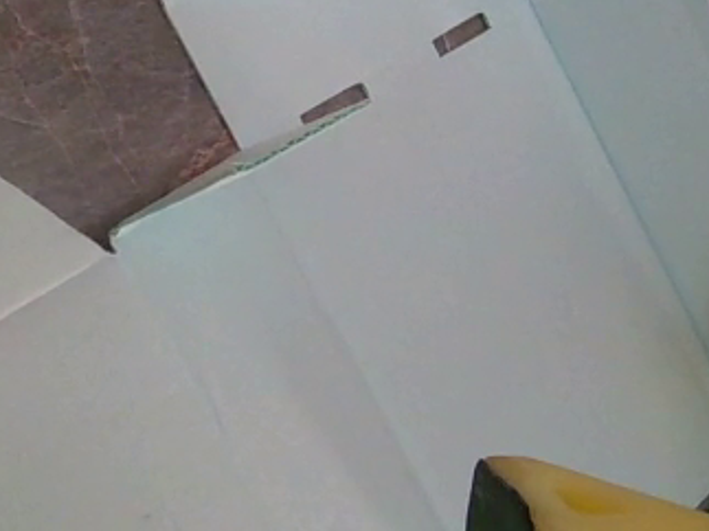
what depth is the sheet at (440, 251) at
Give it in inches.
It's roughly 8.6 in from the lens.
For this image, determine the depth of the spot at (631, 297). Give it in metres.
Around 0.252 m.
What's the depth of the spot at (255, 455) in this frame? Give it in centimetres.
Approximately 18.7 cm.
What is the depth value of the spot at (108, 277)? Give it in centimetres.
It's 17.1 cm away.
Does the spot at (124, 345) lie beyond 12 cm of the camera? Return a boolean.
true
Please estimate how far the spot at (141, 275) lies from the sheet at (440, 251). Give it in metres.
Just about 0.077 m.
